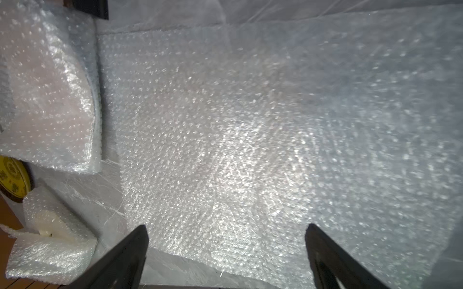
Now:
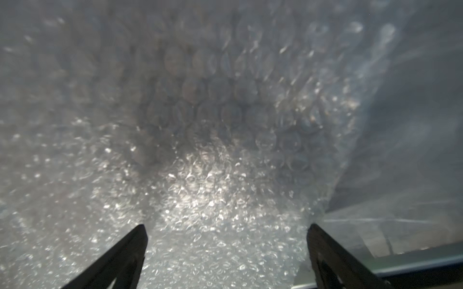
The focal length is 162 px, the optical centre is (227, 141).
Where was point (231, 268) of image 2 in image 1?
hidden
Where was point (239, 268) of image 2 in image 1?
hidden
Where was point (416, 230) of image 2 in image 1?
out of view
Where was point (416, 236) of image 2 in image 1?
out of view
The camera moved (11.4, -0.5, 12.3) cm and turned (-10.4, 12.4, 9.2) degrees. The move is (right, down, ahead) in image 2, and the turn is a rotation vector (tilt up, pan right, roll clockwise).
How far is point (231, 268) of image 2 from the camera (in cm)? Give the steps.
Match in image 1: hidden, so can't triangulate
Depth by eye ≈ 13.9 cm
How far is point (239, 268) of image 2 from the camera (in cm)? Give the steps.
Match in image 1: hidden, so can't triangulate
Depth by eye ≈ 13.8 cm
